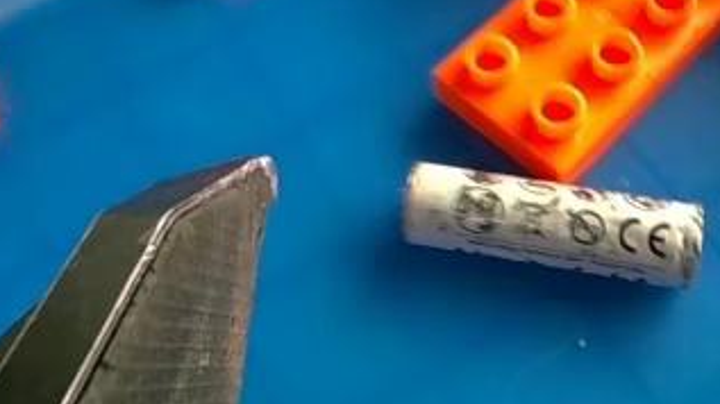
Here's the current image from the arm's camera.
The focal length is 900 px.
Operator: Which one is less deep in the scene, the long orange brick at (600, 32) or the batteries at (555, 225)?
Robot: batteries
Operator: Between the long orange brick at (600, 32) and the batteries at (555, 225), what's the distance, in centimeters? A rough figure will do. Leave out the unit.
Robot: 4
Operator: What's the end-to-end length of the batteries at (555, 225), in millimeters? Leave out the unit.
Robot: 50
